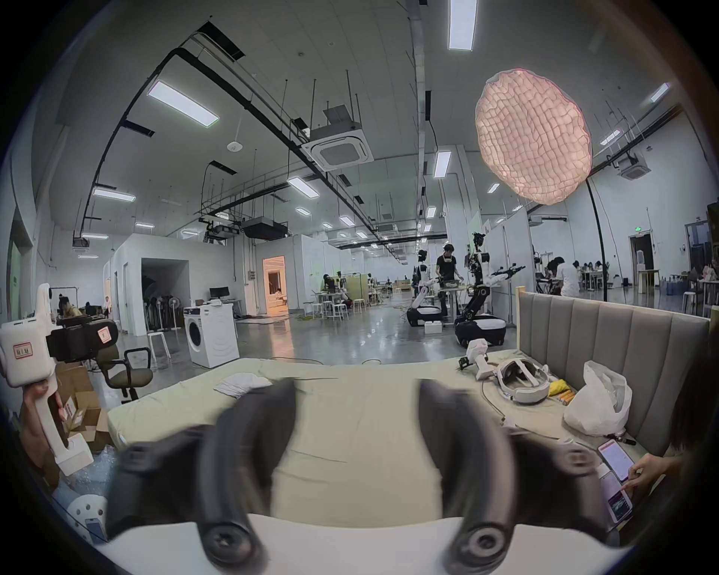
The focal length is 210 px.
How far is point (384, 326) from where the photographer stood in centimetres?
460.2

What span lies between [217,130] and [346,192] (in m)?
5.76

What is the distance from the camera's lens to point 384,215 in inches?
355.77

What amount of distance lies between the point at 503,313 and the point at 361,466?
393.7cm

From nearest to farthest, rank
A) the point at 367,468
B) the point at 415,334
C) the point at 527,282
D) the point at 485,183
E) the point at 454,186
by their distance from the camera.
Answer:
the point at 367,468 → the point at 527,282 → the point at 415,334 → the point at 454,186 → the point at 485,183

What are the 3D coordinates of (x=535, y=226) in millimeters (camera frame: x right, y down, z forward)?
(9008, -3137, 8164)

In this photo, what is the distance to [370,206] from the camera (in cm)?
904.2

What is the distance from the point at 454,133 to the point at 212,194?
9016 millimetres

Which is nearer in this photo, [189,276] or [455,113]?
[455,113]

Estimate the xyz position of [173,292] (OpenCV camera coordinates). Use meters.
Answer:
(-6.881, 0.186, 5.888)

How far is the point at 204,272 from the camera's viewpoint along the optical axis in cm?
649.1

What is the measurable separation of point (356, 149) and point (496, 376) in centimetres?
368.8

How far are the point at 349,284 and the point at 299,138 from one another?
5308 millimetres

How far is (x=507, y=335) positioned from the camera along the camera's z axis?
2.62m

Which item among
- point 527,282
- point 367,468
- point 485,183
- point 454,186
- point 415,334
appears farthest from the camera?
point 485,183

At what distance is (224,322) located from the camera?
2.59m

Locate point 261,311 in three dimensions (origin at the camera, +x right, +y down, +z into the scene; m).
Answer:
(-3.965, 0.963, 8.016)

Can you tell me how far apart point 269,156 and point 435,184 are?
5.82 m

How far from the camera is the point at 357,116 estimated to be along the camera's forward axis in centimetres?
424.3

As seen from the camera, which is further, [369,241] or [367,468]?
[369,241]

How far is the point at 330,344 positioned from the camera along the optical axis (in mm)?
3560

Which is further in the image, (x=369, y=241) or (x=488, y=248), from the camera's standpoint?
(x=369, y=241)

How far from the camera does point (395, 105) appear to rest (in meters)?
3.88
